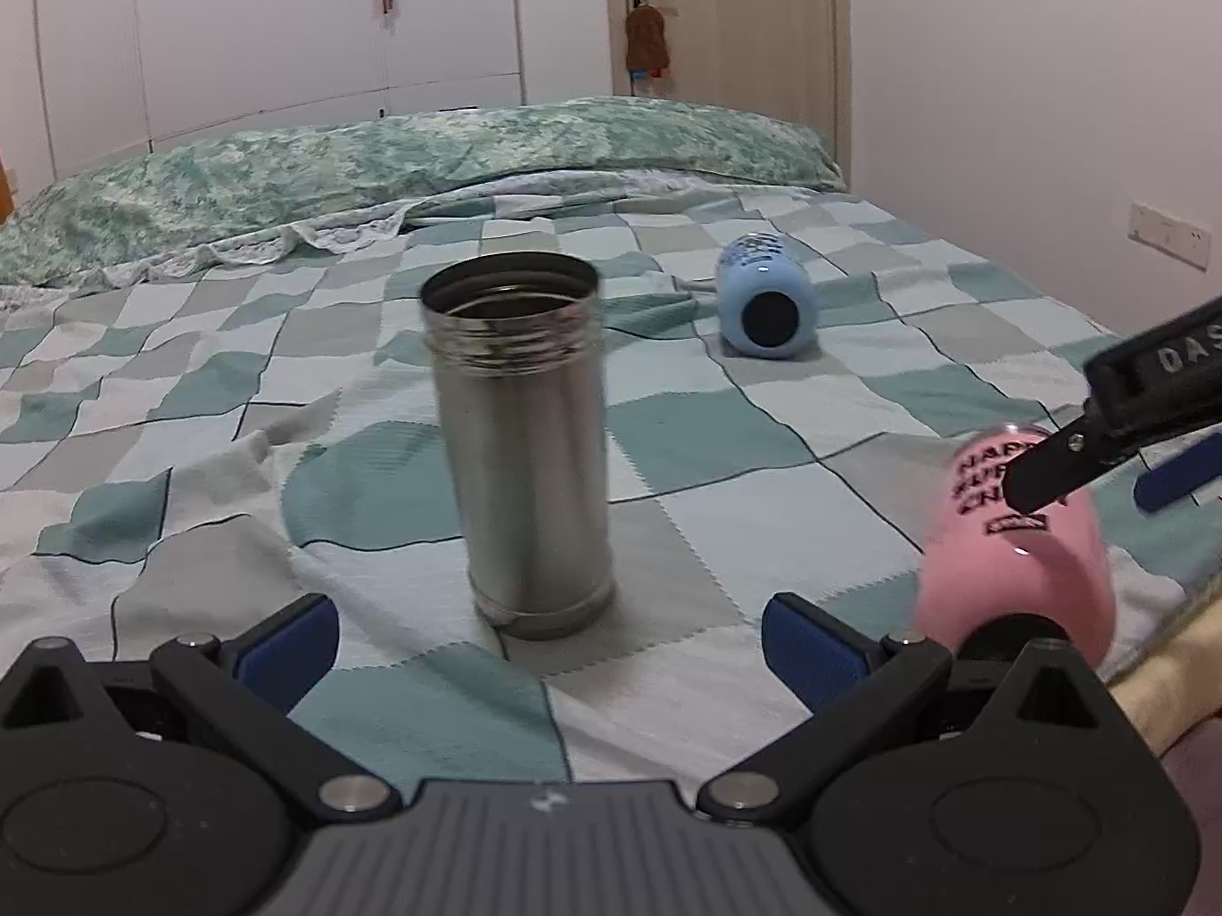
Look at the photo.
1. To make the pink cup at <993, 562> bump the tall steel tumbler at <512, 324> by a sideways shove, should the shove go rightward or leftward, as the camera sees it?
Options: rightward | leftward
leftward
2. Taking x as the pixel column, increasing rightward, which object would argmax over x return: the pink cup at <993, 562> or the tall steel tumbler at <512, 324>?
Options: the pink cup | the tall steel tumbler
the pink cup
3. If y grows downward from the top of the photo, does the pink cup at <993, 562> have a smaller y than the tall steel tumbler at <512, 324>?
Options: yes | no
no
